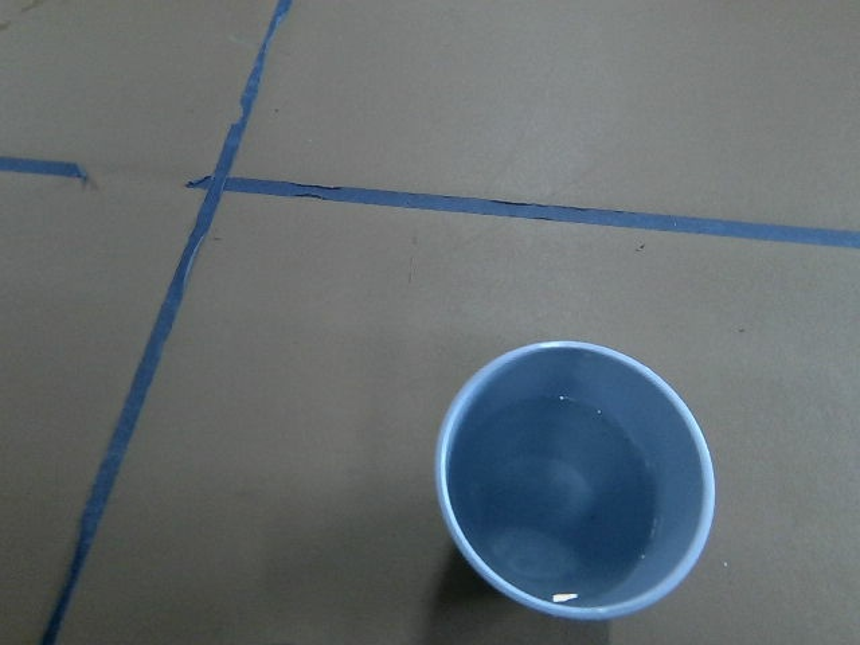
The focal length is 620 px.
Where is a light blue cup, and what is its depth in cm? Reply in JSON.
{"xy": [574, 470], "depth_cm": 26.3}
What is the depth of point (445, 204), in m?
0.35
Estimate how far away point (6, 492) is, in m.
0.29
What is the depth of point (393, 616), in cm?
25.8
